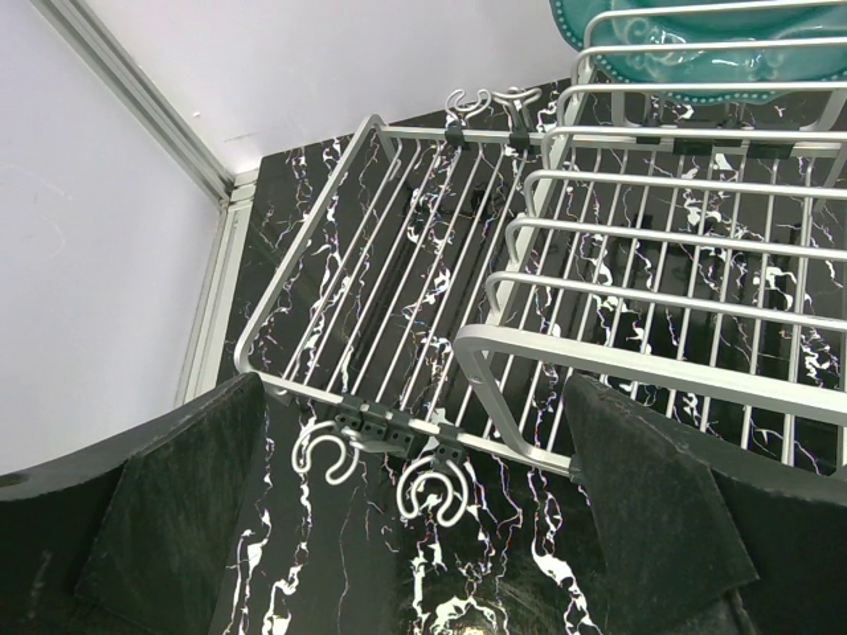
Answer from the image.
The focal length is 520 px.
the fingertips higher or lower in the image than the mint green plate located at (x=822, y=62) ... lower
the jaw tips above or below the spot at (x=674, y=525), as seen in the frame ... above
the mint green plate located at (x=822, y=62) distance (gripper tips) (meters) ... 0.30
